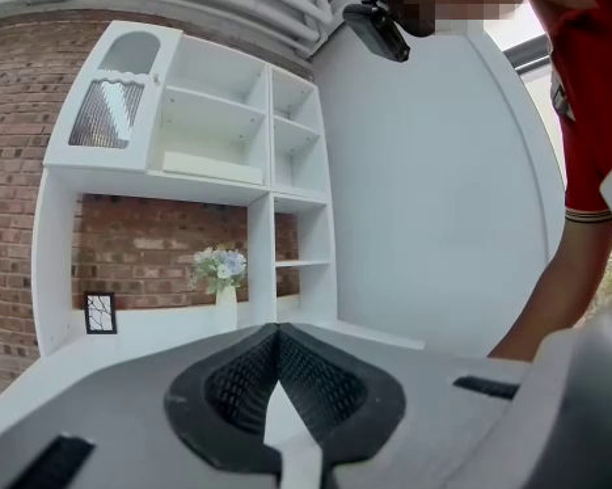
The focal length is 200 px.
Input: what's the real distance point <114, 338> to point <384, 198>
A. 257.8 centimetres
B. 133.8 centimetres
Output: B. 133.8 centimetres
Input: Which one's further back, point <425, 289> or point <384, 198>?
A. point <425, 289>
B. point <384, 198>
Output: B. point <384, 198>
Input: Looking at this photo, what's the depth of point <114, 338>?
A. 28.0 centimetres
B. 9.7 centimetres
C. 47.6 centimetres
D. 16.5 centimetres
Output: C. 47.6 centimetres
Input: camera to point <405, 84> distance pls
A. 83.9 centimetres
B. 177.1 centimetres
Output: A. 83.9 centimetres
